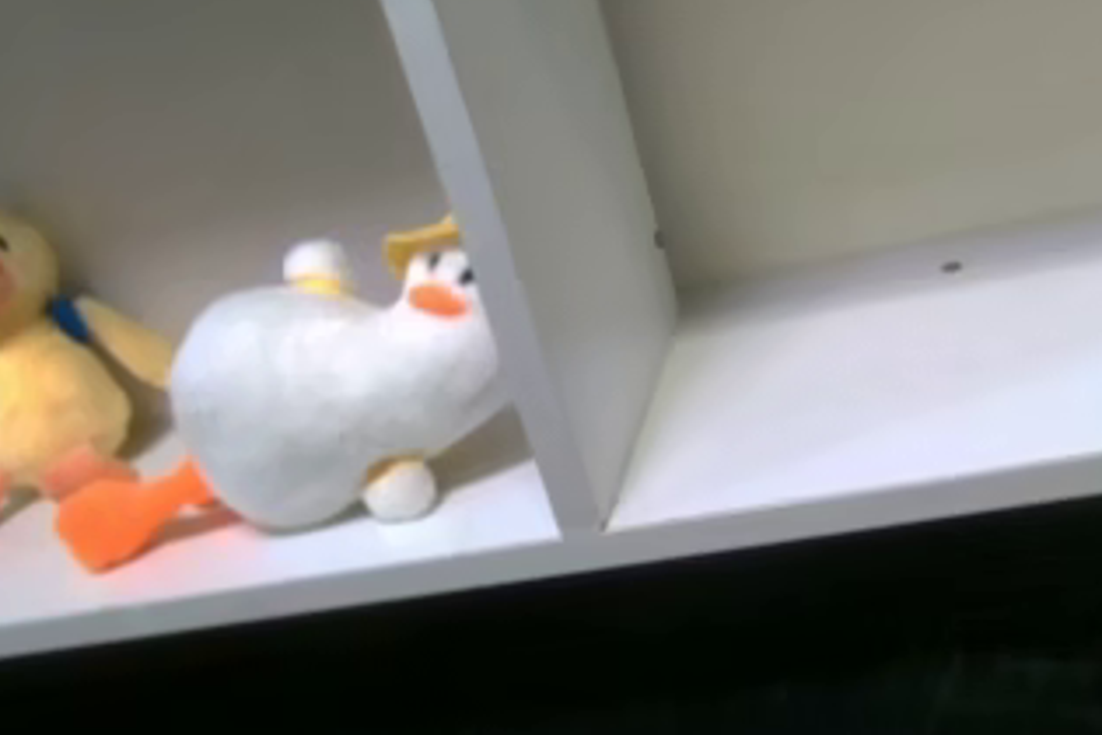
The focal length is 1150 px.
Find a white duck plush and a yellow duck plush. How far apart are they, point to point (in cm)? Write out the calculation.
White duck plush: pixel (330, 386), depth ≈ 34.1 cm
Yellow duck plush: pixel (36, 414), depth ≈ 43.3 cm
Offset across the image ≈ 14.4 cm
Depth offset = 43.3 - 34.1 = 9.2 cm
Straight-line distance = sqrt(offset across the image^2 + depth offset^2) = sqrt(14.4^2 + 9.2^2) = 17.1 cm
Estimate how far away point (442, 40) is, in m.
0.26
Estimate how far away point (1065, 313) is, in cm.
38.7
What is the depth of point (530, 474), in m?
0.36
